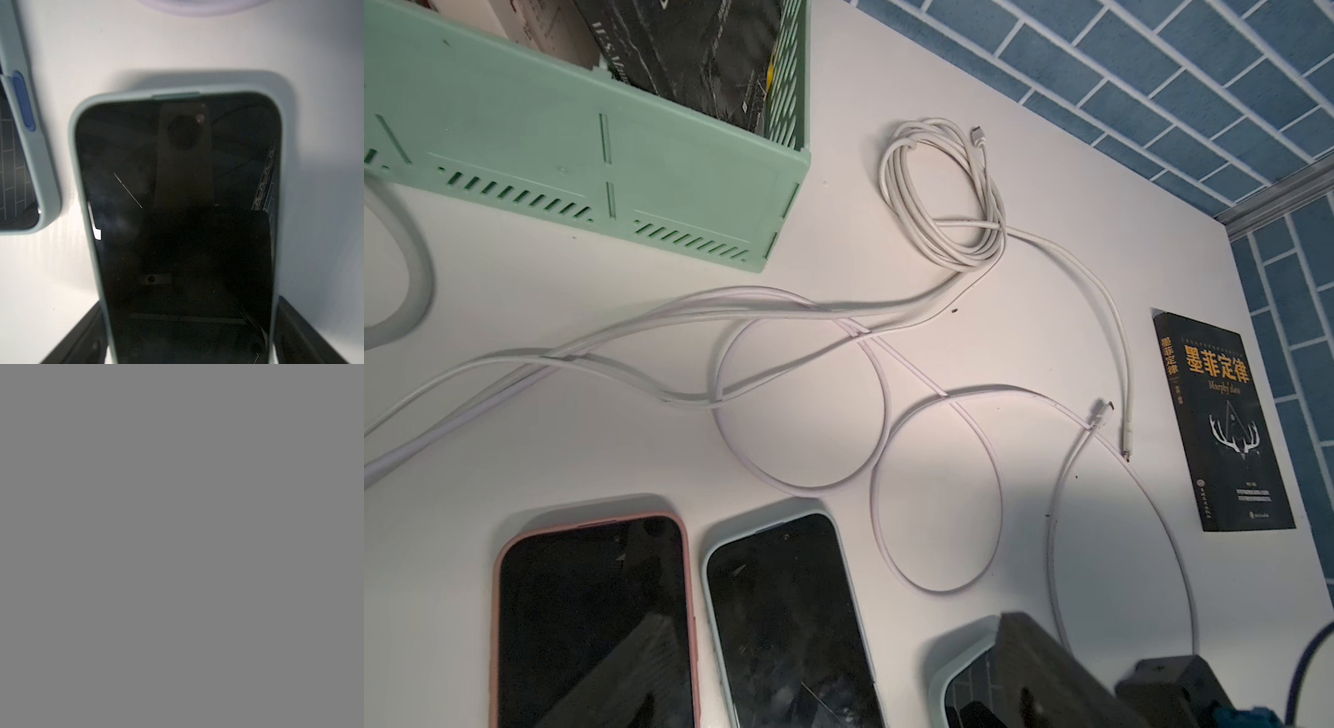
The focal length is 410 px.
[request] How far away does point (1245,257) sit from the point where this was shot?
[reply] 61.4 cm.
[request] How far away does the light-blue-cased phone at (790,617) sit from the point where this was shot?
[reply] 19.7 cm.
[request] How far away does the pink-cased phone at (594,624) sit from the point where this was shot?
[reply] 16.4 cm.
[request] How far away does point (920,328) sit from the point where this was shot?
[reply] 29.7 cm.
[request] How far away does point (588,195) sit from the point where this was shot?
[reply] 19.2 cm.
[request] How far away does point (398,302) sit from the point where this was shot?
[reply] 17.3 cm.
